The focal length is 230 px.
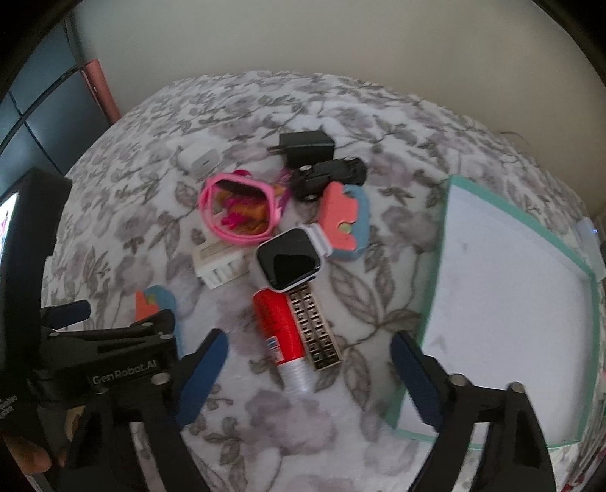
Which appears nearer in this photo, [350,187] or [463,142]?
[350,187]

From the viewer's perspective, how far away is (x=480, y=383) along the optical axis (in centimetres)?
12.9

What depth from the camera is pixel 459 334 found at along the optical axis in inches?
5.85

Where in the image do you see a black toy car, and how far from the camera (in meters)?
(330,176), 0.197 meters

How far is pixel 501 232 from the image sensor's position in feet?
0.60

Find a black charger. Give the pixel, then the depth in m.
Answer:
[307, 148], 0.204 m

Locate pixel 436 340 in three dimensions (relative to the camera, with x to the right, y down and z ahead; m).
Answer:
(0.097, 0.055, 0.149)

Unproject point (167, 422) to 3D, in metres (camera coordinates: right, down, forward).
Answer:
(-0.040, 0.045, 0.047)

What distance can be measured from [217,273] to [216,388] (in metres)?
0.09

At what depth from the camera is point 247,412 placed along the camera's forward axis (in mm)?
138

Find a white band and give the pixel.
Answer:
(290, 261)

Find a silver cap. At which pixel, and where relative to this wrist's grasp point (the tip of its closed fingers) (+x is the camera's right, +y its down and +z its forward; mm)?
[296, 376], offset (-8, 33, 7)

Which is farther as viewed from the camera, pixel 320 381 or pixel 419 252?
pixel 419 252

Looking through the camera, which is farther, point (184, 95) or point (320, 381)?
point (184, 95)

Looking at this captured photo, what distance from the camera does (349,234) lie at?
6.76 inches

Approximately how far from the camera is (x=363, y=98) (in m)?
0.31

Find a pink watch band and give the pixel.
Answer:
(242, 208)

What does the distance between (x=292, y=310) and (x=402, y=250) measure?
0.343 feet

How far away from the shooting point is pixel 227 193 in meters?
0.18

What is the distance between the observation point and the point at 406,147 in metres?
0.25

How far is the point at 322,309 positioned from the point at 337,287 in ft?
0.07

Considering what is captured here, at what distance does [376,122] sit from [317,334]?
0.29 metres
